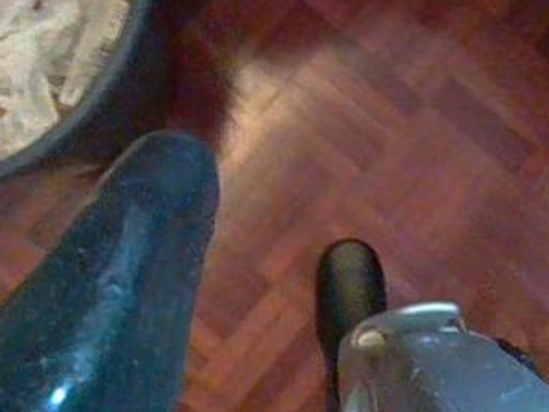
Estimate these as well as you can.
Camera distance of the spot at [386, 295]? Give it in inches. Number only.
26.1

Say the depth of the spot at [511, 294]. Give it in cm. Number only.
66.0

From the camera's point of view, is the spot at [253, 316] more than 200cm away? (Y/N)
N

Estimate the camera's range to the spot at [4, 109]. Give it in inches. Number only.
22.2

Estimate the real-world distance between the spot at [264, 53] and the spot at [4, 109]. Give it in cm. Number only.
25.5

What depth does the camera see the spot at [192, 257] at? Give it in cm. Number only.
8.5

